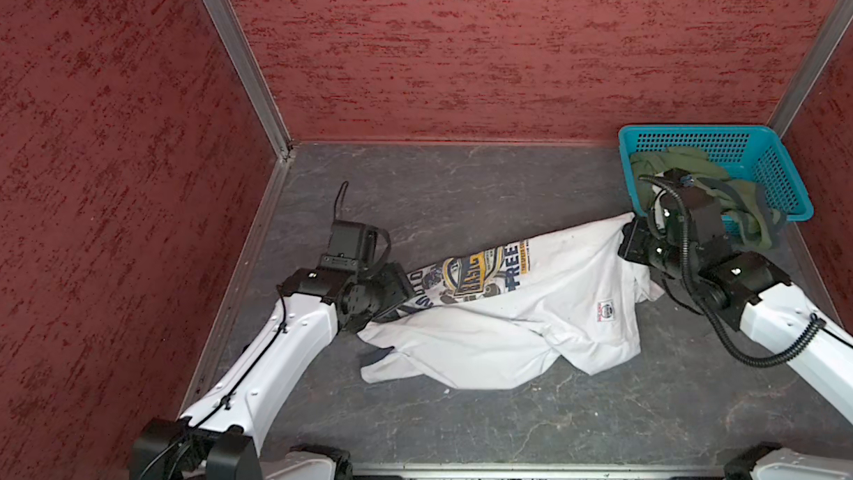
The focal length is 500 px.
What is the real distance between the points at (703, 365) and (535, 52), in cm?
68.8
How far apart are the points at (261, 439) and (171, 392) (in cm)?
55.7
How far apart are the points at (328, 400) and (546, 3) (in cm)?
82.1
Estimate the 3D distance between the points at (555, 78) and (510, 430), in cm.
71.4
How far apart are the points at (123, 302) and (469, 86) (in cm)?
73.9
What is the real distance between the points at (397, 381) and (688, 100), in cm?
87.0
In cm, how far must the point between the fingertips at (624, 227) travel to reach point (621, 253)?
10.9
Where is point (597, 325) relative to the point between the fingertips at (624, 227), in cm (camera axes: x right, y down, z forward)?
-4.2, 16.4, 1.4
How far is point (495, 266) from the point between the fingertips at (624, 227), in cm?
24.5
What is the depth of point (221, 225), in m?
1.015
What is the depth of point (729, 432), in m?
0.829
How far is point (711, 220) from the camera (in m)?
0.602
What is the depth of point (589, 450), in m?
0.806
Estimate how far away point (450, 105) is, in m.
1.180
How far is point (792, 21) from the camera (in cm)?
102.2
